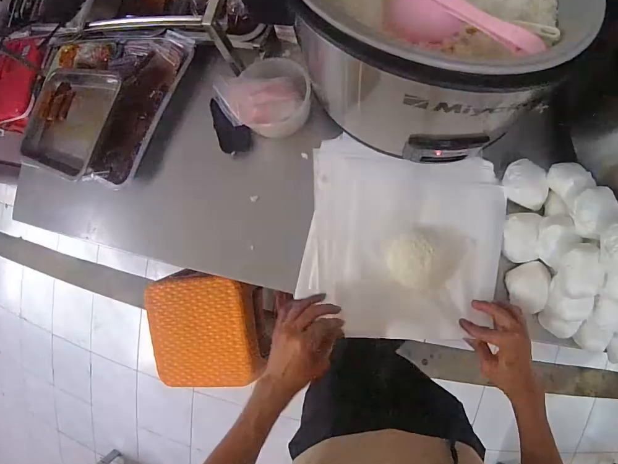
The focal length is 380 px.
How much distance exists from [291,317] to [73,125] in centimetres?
57.9

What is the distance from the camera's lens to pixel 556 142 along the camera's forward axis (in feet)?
1.727

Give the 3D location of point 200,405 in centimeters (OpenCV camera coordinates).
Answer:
(-49.3, 73.8, 148.7)

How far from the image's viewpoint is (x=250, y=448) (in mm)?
417

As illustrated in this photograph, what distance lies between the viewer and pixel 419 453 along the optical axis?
1.397 ft

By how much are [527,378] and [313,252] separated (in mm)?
374

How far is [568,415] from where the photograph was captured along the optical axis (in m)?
1.223

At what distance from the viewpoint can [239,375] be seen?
0.871 m

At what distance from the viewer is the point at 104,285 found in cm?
142.8

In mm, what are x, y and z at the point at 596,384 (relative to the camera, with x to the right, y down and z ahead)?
(1205, 634, 1175)

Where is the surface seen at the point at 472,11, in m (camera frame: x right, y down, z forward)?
(0.164, -0.242, 0.332)

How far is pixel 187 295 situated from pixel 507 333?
0.717 meters

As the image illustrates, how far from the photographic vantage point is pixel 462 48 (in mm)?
392

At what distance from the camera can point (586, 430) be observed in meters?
1.182

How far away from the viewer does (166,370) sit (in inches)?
34.82
